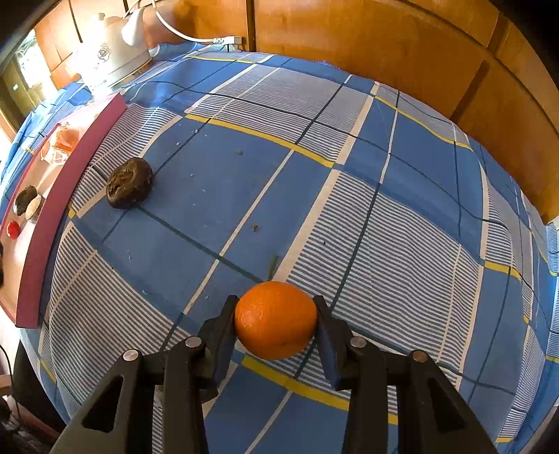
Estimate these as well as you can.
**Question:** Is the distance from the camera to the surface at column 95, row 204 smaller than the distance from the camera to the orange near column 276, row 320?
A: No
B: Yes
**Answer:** A: No

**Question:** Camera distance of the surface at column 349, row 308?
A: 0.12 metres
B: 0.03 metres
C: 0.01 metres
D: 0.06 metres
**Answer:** A: 0.12 metres

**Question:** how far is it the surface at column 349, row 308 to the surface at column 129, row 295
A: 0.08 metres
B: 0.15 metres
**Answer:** B: 0.15 metres

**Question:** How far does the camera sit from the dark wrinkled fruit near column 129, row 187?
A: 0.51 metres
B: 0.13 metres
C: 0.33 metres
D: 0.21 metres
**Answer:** B: 0.13 metres

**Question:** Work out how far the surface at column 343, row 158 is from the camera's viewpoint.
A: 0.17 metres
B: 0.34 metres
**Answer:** A: 0.17 metres

